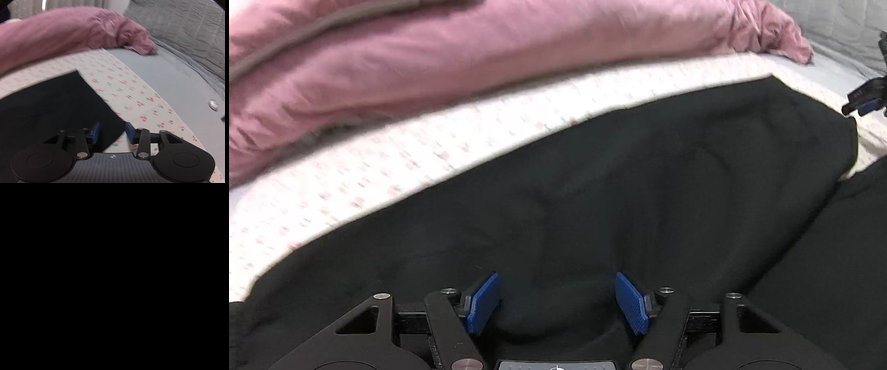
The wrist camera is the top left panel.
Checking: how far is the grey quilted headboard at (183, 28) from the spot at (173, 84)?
60.0 cm
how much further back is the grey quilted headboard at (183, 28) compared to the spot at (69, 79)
26.5 cm
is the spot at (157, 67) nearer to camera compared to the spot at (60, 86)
no
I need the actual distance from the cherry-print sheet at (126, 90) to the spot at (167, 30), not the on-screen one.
76.9 cm
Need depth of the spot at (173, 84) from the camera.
31.6 cm
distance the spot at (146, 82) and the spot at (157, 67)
15.5 cm
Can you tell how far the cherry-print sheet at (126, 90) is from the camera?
25.2 cm
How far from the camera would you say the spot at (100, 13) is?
40.6 cm
